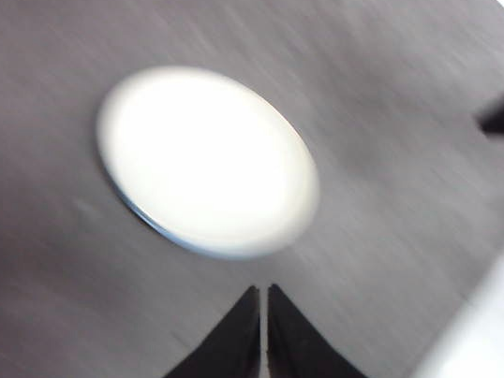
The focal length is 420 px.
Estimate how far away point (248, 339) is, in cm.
9.1
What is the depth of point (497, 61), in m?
0.770
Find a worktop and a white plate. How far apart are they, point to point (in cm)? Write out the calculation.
Worktop: at (407, 158), depth ≈ 56.2 cm
White plate: at (206, 158), depth ≈ 44.3 cm
Difference in the image plane ≈ 25.0 cm
Depth difference = 56.2 - 44.3 = 11.9 cm
Distance = √(difference in the image plane² + depth difference²) = √(25.0² + 11.9²) = 27.7 cm
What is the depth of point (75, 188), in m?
0.385
